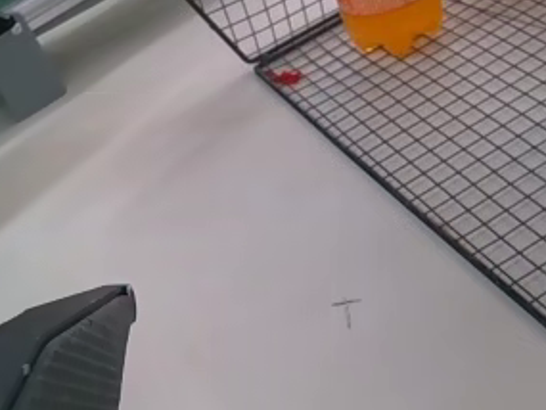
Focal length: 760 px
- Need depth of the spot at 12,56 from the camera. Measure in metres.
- about 0.546 metres
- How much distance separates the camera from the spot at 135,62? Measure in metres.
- about 0.573 metres
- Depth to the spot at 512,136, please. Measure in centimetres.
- about 37.8 centimetres
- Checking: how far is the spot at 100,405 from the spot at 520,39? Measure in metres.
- about 0.403 metres
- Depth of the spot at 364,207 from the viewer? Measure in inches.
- about 14.8 inches
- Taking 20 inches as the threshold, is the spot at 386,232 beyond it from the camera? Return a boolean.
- false
